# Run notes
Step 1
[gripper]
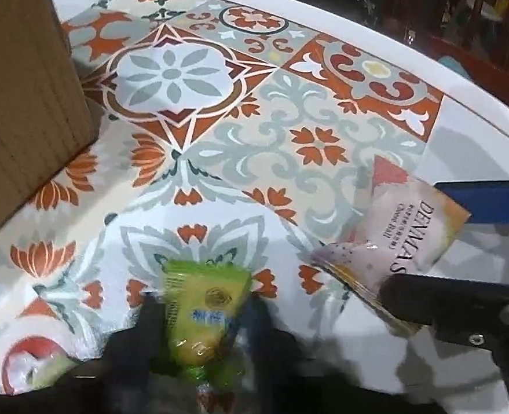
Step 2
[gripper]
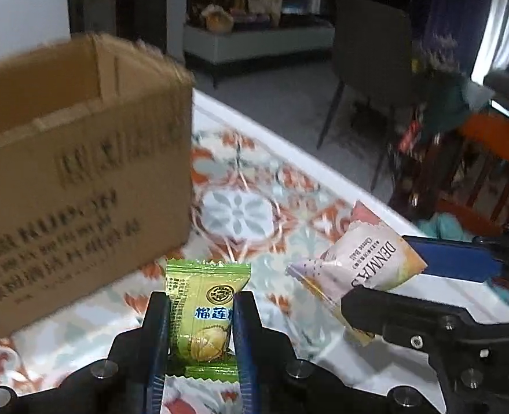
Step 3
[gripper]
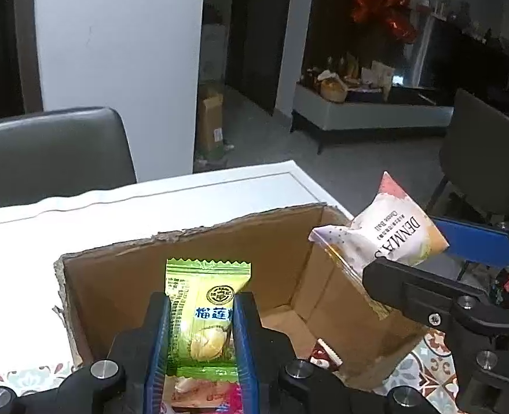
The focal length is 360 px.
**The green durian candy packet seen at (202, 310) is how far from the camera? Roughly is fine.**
12 cm

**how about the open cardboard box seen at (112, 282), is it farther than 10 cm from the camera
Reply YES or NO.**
YES

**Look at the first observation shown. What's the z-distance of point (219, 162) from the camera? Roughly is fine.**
17 cm

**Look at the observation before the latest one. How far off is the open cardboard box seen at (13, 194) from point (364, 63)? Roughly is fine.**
149 cm

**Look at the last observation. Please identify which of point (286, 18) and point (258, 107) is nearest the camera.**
point (286, 18)

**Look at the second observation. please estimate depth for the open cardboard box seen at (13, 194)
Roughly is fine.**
15 cm

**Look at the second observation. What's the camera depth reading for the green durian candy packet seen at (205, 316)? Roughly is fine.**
12 cm

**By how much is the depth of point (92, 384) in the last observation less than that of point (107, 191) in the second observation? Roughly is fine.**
13 cm

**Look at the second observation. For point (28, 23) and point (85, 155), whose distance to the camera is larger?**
point (28, 23)

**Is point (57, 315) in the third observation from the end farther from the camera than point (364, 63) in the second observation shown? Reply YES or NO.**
NO

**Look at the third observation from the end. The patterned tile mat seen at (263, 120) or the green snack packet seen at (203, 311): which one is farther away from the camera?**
the patterned tile mat

